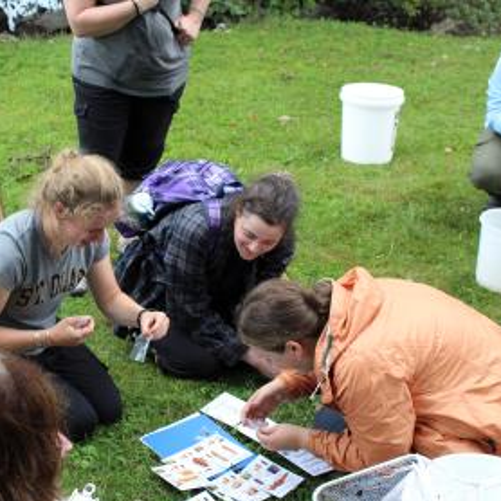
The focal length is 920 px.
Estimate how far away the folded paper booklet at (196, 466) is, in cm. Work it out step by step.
Edges: (166, 482), (240, 444)
Actual size ≈ 30.8 cm
Apparent size = √((240 − 166)² + (482 − 444)²) = 83 px
Depth = focal length × actual size ÷ apparent size = 920 × 30.8 ÷ 83 = 341.4 cm
